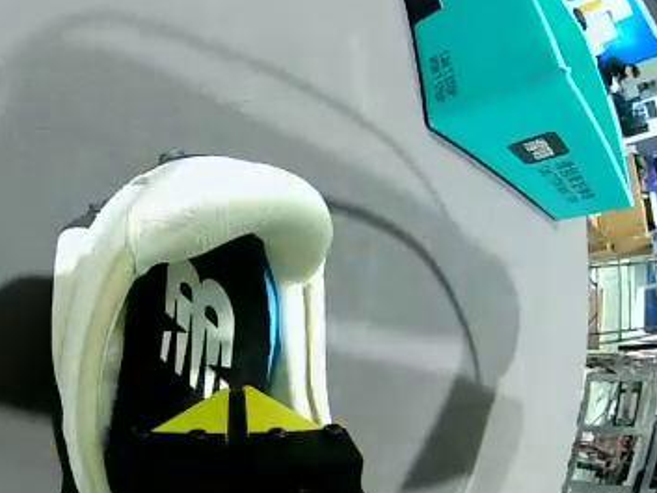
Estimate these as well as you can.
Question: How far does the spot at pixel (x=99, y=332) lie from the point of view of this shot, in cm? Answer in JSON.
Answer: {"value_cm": 9.1}

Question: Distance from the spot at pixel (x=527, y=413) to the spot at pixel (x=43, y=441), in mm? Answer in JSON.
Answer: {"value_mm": 528}

